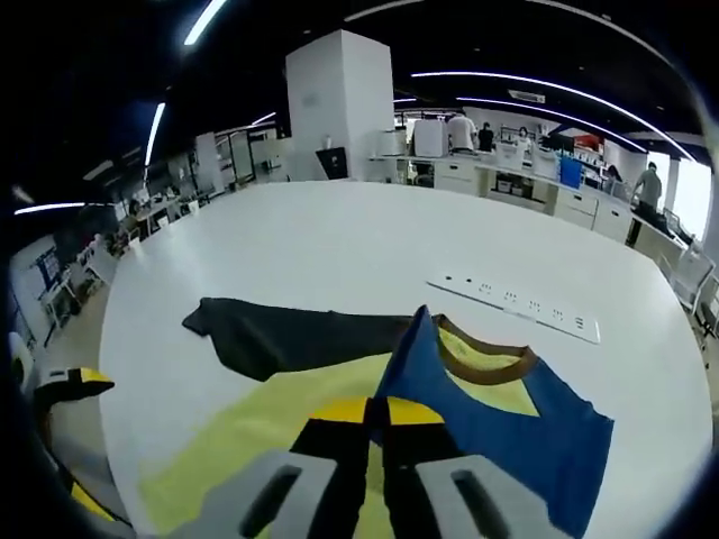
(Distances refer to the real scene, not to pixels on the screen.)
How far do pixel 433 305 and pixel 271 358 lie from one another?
0.23 metres

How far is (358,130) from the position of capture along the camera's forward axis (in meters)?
2.27

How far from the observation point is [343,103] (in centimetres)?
199.3

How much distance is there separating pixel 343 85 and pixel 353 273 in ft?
8.56

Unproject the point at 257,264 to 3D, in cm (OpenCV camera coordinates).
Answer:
(-24.3, -4.9, 46.1)

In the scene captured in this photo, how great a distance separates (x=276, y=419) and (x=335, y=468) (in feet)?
0.61

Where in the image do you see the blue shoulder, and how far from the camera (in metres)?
[494, 416], 0.179 metres

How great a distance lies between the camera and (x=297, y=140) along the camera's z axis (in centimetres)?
255.5

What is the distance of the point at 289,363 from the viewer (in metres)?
0.25

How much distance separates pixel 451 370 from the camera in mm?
233

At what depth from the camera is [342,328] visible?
0.30 meters

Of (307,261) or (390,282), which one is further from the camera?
(307,261)

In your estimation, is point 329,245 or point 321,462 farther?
point 329,245

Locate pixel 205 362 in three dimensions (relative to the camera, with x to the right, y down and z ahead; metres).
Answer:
(-0.231, 0.104, 0.257)

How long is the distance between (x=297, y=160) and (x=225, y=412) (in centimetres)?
323.2

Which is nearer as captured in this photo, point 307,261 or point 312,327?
point 312,327

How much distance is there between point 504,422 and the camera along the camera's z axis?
0.557 ft

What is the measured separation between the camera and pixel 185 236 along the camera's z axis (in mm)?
736
